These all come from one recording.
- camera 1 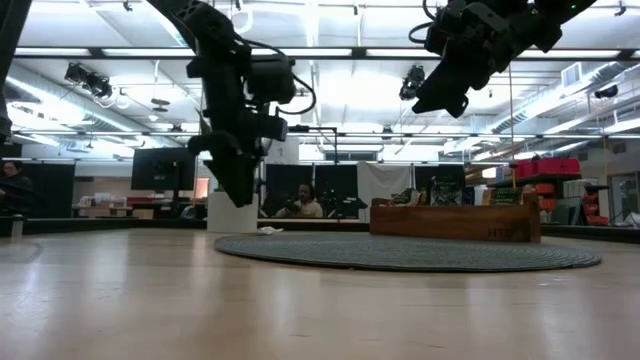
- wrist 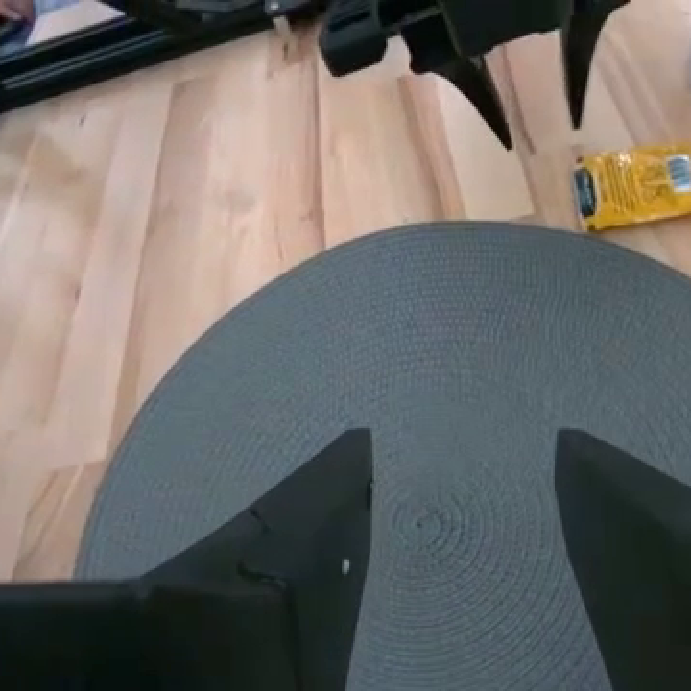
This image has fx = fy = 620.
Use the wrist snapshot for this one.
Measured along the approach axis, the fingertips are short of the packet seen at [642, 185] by 27.2 centimetres.
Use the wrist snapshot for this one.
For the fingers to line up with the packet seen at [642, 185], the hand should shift 12.2 centimetres to the right.
